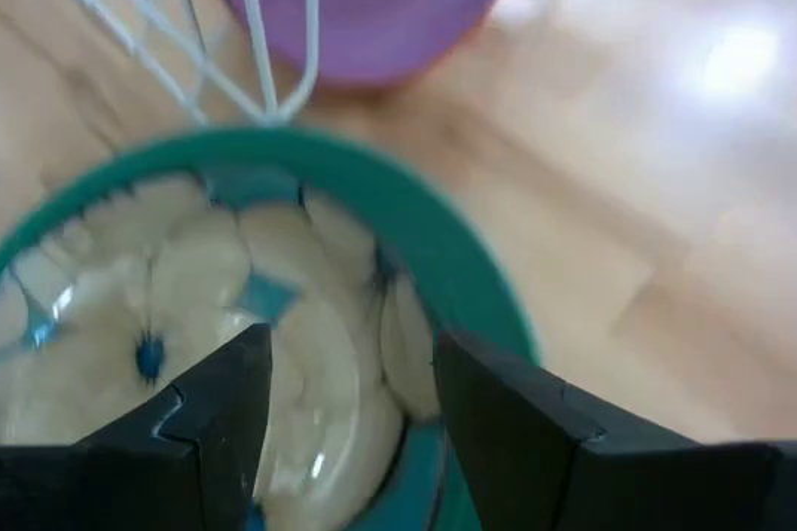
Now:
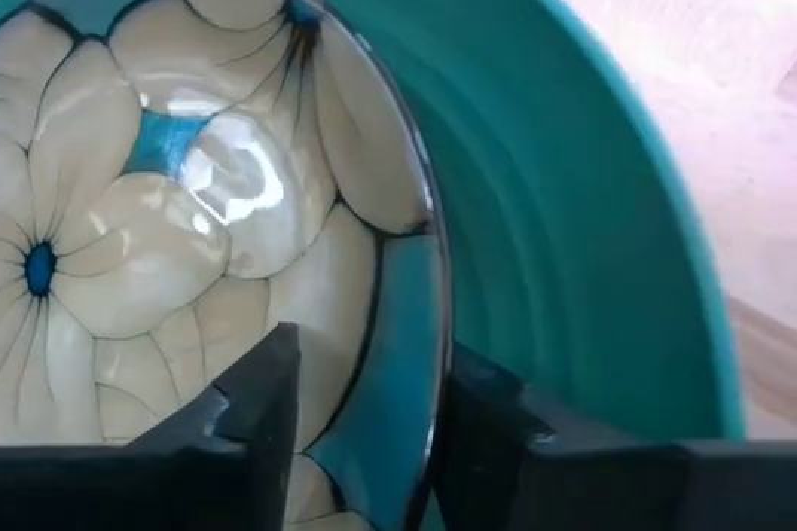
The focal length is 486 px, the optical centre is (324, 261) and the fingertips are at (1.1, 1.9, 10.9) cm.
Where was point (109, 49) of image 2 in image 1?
[237, 219]
